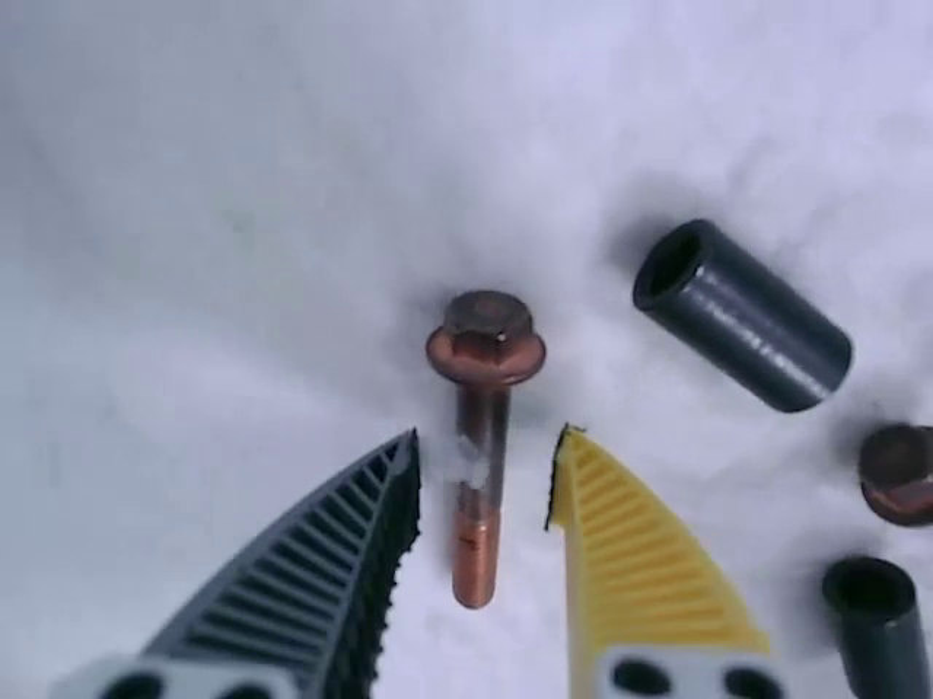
the black sleeve at pixel (744, 316) end-to-end length ... 1.4 in.
the black sleeve at pixel (744, 316) grasp width ... 0.6 in.
real distance the copper bolt at pixel (483, 437) to the black sleeve at pixel (744, 316) ... 1.9 in.
the black sleeve at pixel (744, 316) z distance from camera ... 3.9 in.
